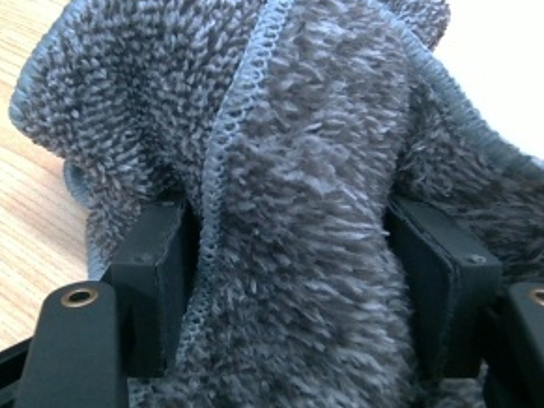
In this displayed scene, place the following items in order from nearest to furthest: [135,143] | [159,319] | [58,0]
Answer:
1. [159,319]
2. [135,143]
3. [58,0]

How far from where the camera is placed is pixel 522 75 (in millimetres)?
157

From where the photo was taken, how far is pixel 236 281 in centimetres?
7.3

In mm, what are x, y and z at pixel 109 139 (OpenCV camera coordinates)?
(-34, -14, 83)

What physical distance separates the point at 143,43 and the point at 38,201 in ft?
0.217

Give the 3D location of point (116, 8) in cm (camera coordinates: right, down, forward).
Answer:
(-3.1, -3.9, 7.8)

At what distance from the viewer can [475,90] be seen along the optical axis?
0.152 meters

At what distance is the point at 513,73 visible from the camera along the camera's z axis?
158 millimetres

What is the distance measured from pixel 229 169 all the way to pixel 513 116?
4.79 inches

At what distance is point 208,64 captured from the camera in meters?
0.076

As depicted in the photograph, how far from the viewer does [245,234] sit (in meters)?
0.072

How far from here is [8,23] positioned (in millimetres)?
157

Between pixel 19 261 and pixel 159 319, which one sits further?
pixel 19 261

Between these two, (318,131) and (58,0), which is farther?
(58,0)

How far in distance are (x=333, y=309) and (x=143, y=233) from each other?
0.036m

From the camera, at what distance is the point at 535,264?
8.8 cm

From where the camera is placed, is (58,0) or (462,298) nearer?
(462,298)

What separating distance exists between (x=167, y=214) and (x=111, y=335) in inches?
1.23

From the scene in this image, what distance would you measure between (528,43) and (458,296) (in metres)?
0.149

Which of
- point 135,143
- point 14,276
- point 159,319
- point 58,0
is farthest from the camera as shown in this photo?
point 58,0

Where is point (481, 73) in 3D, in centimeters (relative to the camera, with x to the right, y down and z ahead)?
(7.9, -4.9, 15.7)

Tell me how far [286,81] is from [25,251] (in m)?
0.086

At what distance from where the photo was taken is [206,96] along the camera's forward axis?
0.075 metres
